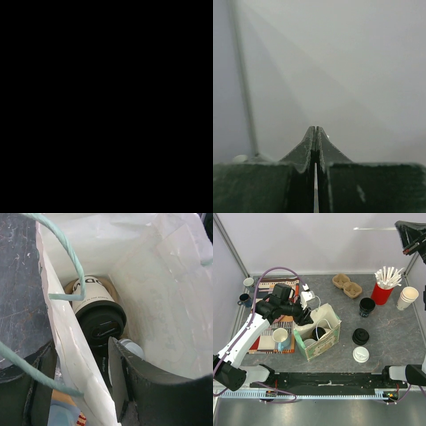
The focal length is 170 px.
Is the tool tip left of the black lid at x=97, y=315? Yep
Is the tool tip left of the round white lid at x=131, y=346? Yep
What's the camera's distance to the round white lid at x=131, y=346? Relative to the camera, the round white lid at x=131, y=346 sits at a depth of 10.5 inches.
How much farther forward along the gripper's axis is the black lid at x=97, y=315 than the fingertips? To be level with the black lid at x=97, y=315, the gripper must still advance 3.2 inches.
